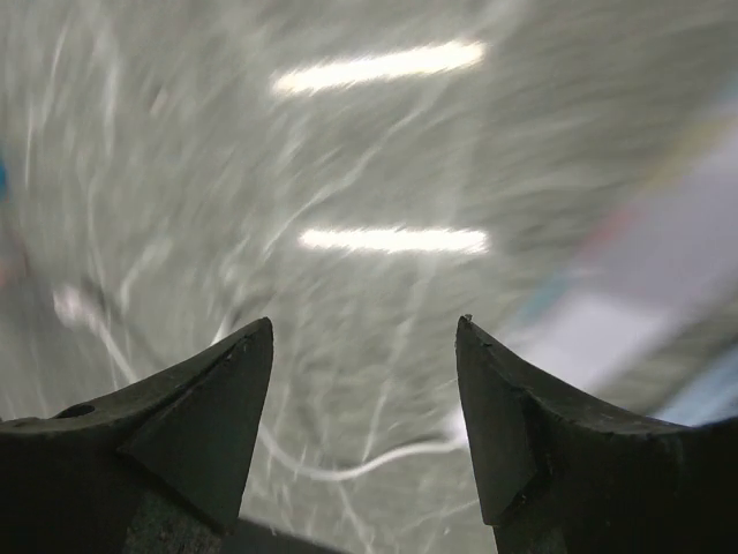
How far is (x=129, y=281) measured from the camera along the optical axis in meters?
0.397

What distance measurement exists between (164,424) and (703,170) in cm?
22.8

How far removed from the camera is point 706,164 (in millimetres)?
196

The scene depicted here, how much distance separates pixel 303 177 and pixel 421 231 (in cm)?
8.2

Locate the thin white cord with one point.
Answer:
(336, 474)

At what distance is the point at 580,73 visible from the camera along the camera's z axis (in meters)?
0.201

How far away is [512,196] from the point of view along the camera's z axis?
23.5cm

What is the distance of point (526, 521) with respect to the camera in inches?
3.11

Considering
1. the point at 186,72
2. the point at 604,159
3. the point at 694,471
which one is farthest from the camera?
the point at 186,72

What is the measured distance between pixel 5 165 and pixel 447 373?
430mm

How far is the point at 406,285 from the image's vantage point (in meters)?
0.283

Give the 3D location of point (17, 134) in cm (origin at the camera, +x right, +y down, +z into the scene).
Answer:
(-30.5, -11.9, 38.0)

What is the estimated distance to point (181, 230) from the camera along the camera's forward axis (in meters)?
0.345

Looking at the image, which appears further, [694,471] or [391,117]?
[391,117]

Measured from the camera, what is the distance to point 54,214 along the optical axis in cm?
40.4

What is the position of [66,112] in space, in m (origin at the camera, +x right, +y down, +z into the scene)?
(-0.240, -0.125, 0.345)

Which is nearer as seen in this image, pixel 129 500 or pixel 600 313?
pixel 129 500

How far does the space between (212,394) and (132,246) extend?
329mm
